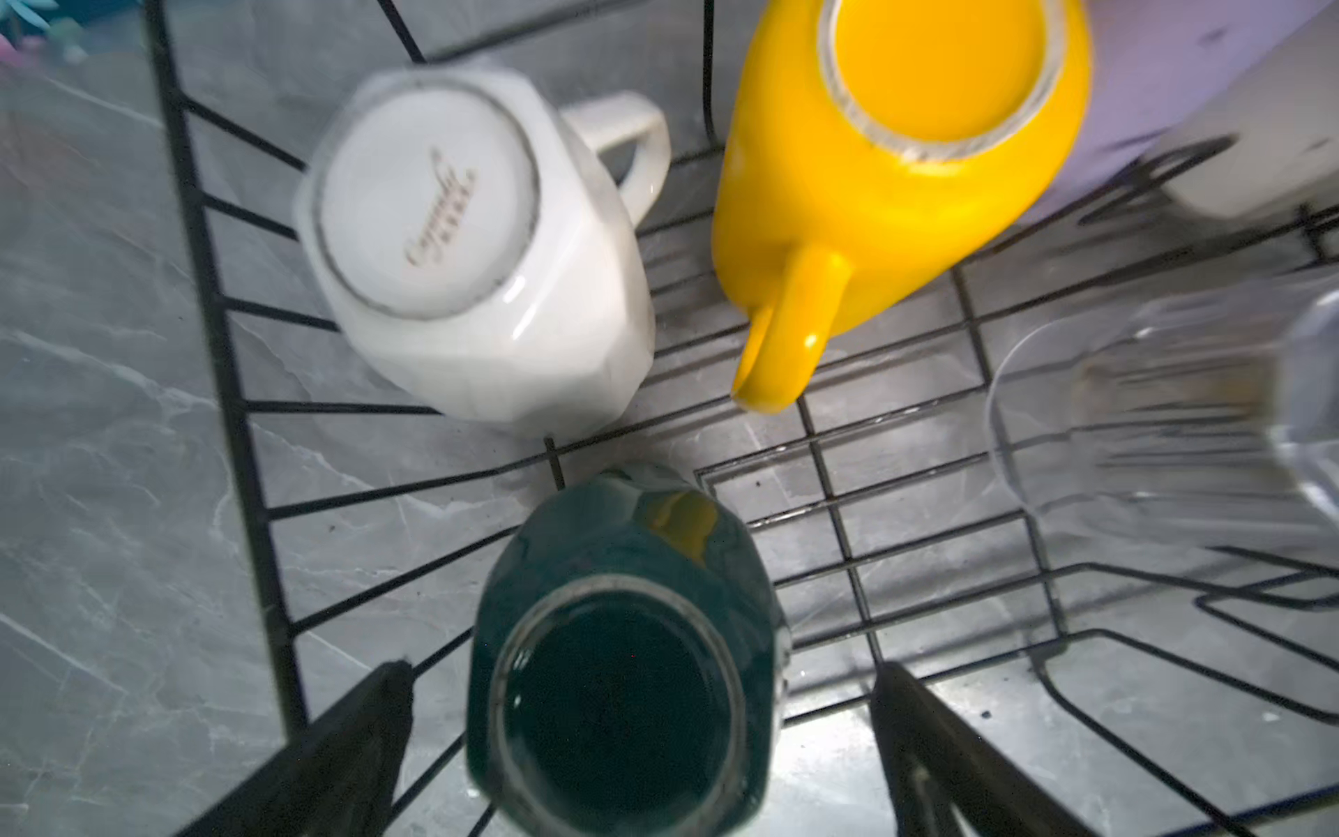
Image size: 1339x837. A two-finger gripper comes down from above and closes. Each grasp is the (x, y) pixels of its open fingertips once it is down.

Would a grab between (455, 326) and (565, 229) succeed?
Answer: No

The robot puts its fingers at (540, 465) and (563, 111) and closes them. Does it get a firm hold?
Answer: Yes

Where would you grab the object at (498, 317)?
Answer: [[388, 412], [630, 146]]

